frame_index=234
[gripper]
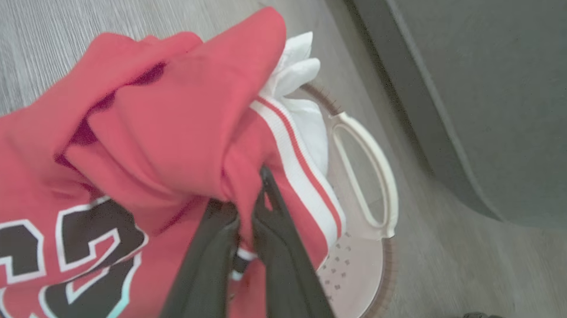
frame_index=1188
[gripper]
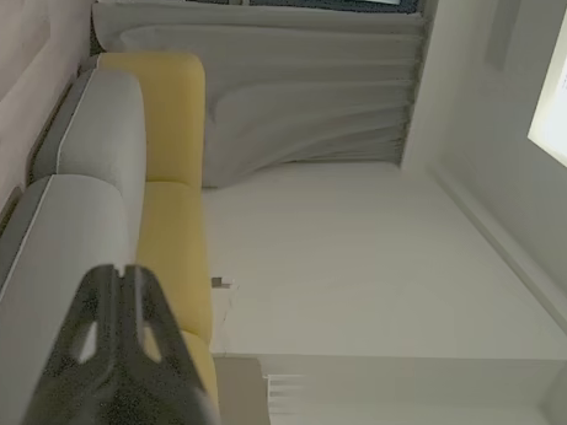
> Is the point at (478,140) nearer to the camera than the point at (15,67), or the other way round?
Of the two, the point at (15,67) and the point at (478,140), the one nearest the camera is the point at (15,67).
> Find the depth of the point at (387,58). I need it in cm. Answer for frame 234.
The range from the camera to the point at (387,58) is 40.8 centimeters.
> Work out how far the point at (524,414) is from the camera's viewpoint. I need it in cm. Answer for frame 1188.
The point at (524,414) lies at roughly 302.0 centimeters from the camera.
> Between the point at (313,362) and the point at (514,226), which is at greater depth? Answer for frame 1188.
For the point at (313,362) versus the point at (514,226), the deeper object is the point at (514,226).
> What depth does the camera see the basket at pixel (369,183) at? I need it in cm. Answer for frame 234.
The basket at pixel (369,183) is at a depth of 45.6 centimeters.
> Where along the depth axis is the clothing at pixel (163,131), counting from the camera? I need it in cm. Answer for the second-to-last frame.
Measured from the camera, the clothing at pixel (163,131) is 9.2 centimeters away.
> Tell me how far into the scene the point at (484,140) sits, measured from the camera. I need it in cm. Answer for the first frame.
Seen from the camera, the point at (484,140) lies at a depth of 33.6 centimeters.
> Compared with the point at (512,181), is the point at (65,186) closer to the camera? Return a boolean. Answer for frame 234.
True
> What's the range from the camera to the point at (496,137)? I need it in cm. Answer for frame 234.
From where the picture was taken, the point at (496,137) is about 32.5 centimeters away.
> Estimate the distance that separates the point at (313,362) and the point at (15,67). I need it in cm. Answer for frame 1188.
The point at (313,362) and the point at (15,67) are 170.6 centimeters apart.
